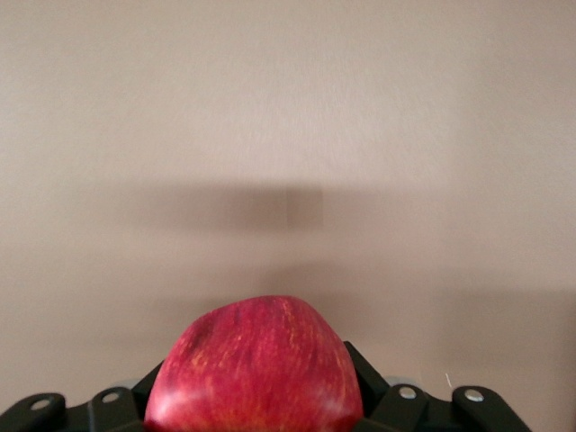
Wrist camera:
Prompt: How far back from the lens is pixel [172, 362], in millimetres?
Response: The camera is 95 mm from pixel [172, 362].

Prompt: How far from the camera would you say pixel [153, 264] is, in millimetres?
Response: 231 mm.

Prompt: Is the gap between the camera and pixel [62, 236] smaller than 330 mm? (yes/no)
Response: yes

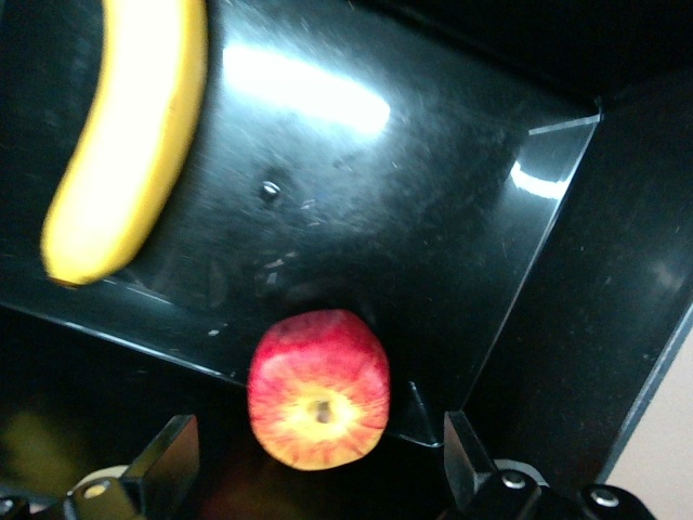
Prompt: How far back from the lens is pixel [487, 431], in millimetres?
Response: The camera is 226 mm from pixel [487, 431].

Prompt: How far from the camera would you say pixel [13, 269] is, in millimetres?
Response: 227 mm.

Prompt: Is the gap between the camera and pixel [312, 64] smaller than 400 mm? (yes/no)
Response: yes

